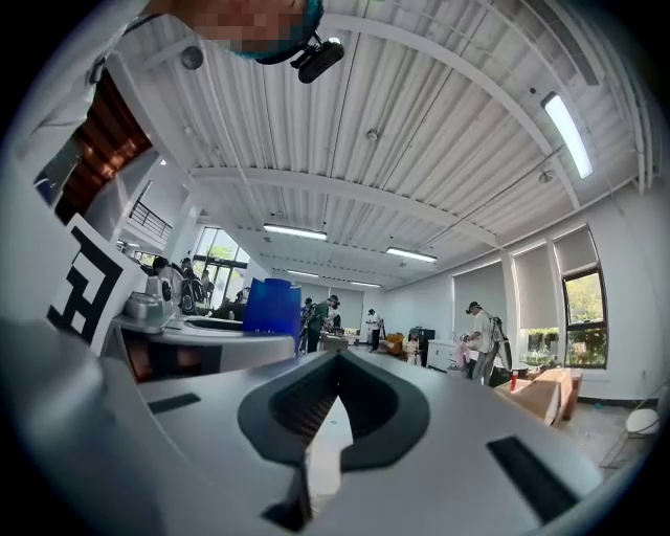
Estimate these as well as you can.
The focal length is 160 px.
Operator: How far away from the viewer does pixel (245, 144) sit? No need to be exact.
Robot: 143 centimeters.
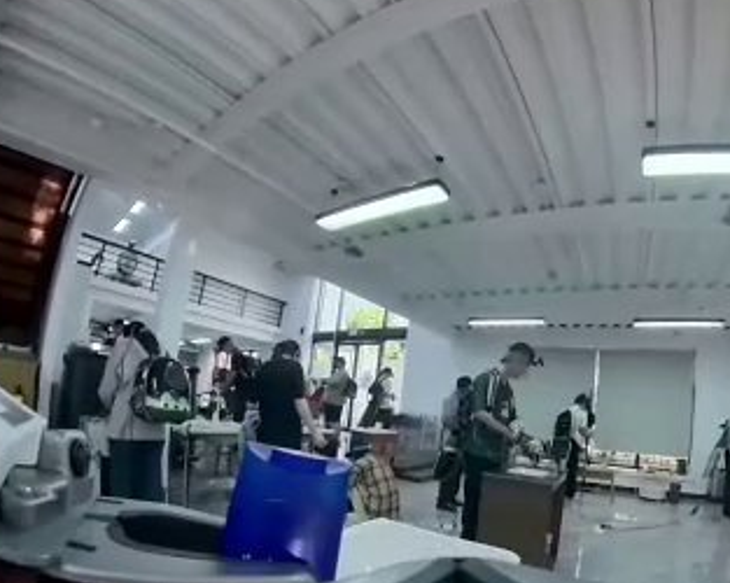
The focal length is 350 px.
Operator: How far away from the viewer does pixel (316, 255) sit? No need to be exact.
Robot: 454 centimeters.
